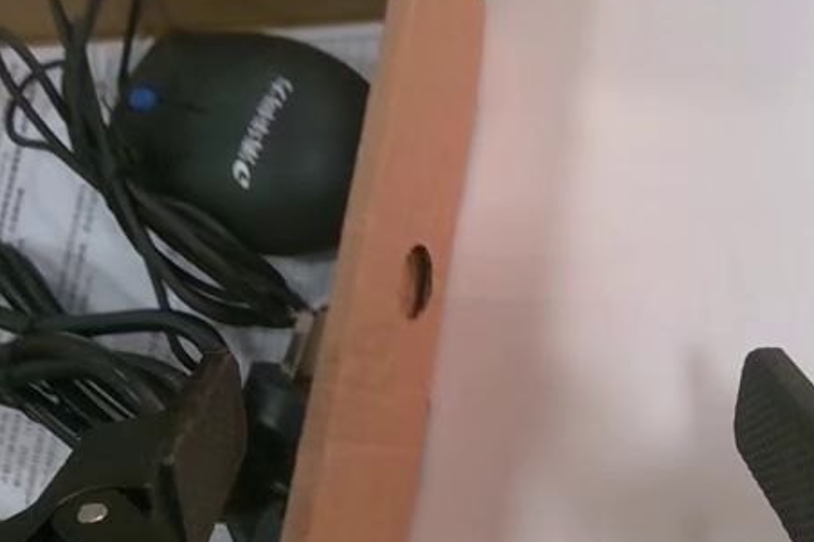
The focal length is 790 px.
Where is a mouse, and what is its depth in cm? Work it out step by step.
Location: (238, 114)
Edge pixels: (218, 220), (255, 33)
Span in the image = √((255 - 218)² + (220 - 33)²) = 191 px
Physical span ≈ 5.1 cm
Distance from the camera = focal length · physical span / span in the image = 790 · 5.1 / 191 = 21.1 cm
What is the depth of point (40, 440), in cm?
24.8
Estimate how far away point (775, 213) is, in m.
0.187
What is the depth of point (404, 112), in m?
0.175
